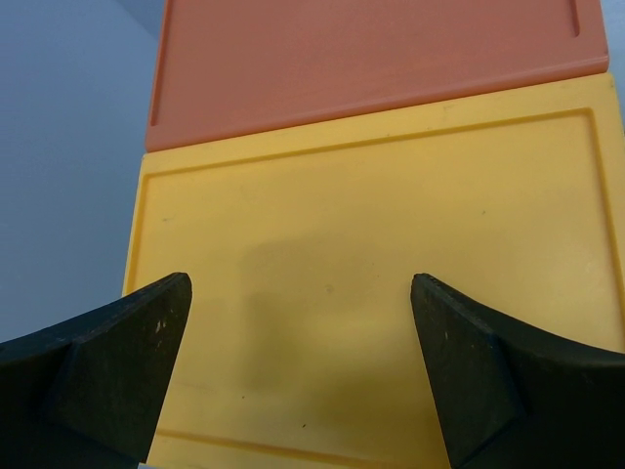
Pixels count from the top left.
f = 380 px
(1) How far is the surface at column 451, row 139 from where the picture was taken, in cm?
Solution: 16.3 cm
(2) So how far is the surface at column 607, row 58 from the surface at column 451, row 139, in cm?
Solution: 6.2 cm
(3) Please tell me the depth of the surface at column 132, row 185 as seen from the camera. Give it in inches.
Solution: 15.9 in
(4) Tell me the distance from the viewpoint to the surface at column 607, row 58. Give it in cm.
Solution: 14.4 cm
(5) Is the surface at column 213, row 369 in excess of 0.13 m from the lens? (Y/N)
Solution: Y
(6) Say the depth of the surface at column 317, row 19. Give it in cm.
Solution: 20.3 cm
